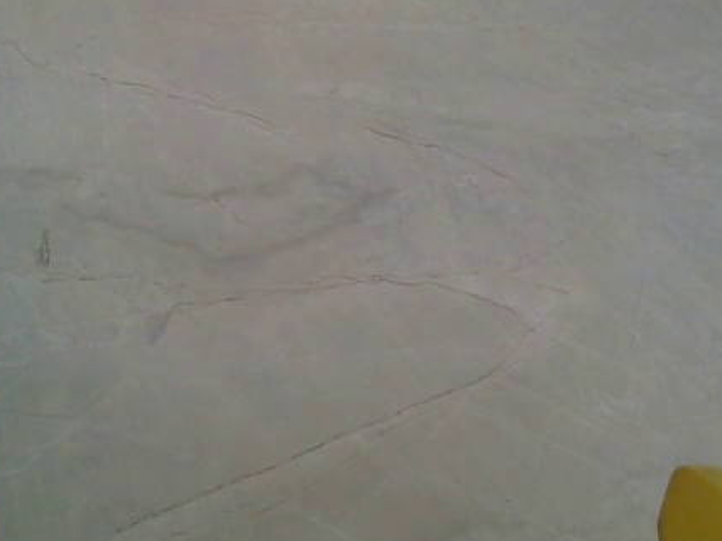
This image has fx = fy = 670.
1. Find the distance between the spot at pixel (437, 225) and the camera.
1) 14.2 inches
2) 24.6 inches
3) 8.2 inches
3)
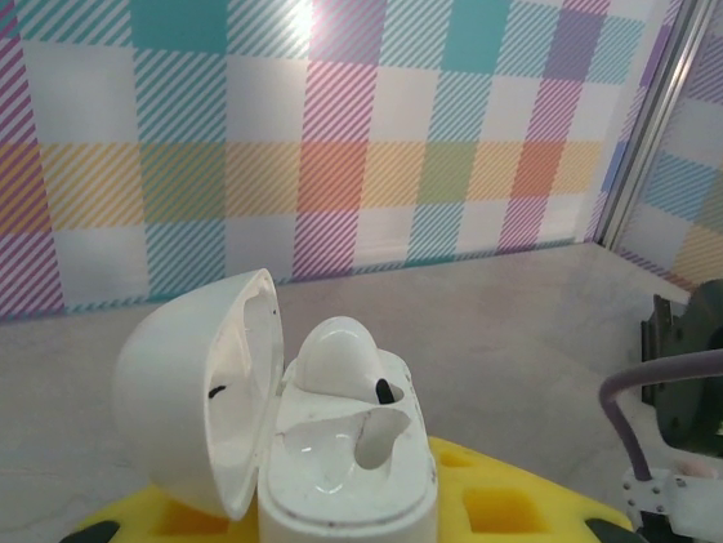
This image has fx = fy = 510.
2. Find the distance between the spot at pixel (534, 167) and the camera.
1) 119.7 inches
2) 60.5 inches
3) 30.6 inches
3)
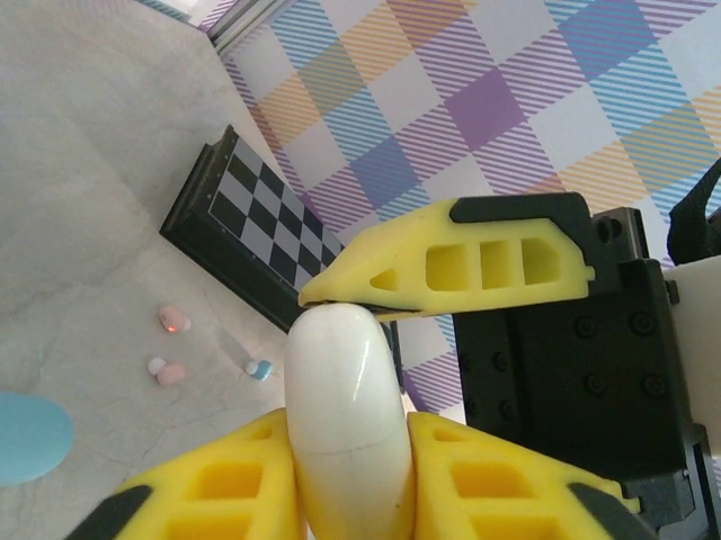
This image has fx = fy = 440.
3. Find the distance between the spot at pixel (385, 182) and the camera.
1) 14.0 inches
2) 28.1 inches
2)
